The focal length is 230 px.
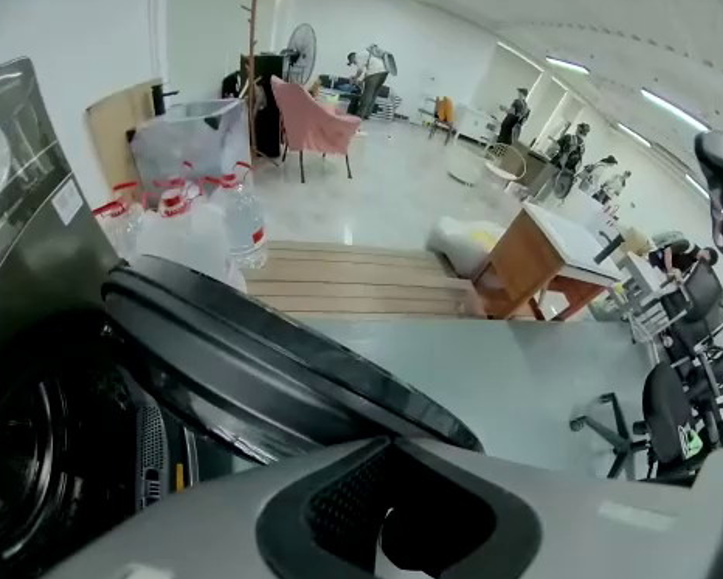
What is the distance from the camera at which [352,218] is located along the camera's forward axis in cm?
184.9

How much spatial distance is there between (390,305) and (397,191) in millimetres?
1601

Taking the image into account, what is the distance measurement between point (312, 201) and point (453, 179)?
2.039m

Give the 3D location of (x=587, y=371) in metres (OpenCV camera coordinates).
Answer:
(1.303, 0.434, 0.936)

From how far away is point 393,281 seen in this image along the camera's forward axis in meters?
1.233

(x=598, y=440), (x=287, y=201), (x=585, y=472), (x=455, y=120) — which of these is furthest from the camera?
(x=455, y=120)

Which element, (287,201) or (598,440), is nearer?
(598,440)

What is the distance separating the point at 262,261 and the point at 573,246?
150.9 centimetres

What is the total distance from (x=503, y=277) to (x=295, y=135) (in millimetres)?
1913

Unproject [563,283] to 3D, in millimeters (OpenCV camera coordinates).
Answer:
(1174, -78, 1089)

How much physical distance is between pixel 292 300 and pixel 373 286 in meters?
0.398

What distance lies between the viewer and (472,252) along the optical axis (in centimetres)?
134.5

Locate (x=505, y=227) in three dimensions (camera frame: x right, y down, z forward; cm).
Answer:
(158.4, -74.8, 234.9)

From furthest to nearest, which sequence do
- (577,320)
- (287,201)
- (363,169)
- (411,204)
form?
(363,169)
(411,204)
(287,201)
(577,320)

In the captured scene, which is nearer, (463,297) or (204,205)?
(204,205)

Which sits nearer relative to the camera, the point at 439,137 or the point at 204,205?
the point at 204,205

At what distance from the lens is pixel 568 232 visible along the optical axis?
0.894m

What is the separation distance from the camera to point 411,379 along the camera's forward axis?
0.790 metres

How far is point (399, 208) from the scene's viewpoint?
2.088m

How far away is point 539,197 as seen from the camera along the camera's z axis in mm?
2948

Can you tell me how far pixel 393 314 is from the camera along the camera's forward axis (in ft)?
3.578

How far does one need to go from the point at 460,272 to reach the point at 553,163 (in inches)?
96.36

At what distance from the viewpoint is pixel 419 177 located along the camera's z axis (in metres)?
2.659
